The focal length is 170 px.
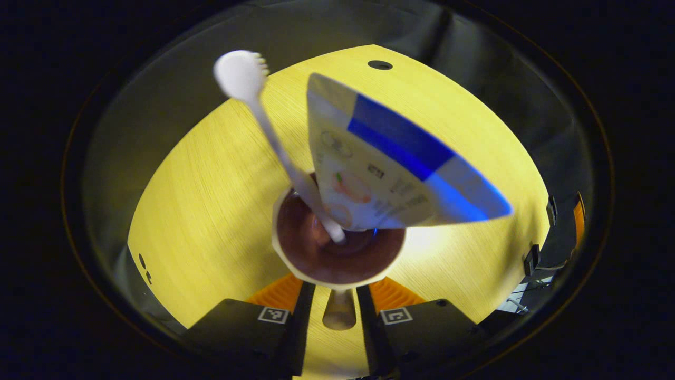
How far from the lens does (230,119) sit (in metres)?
0.220

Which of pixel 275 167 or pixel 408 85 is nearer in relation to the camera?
pixel 275 167

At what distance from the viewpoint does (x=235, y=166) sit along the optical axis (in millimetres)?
201

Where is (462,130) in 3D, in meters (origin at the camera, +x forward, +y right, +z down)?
(0.231, 0.238, -0.137)

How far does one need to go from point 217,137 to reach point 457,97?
19.93 inches

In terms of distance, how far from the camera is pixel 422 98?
244 mm

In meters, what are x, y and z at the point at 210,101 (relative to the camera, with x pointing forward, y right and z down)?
(0.210, -0.245, -0.207)

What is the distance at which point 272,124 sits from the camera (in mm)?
207

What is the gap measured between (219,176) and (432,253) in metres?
0.320

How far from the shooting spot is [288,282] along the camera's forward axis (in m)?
0.095

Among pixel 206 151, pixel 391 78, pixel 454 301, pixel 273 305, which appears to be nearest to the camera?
pixel 273 305

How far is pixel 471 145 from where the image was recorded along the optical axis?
22.0cm

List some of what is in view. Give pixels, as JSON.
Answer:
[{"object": "toothpaste", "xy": [389, 168]}, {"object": "toothbrush", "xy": [273, 137]}, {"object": "cup", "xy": [337, 248]}]

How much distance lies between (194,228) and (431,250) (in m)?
0.347

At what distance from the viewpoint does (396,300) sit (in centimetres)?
7.3

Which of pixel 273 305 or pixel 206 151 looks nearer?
pixel 273 305

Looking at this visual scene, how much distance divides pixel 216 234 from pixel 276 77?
32.3 centimetres

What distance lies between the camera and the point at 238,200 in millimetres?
191
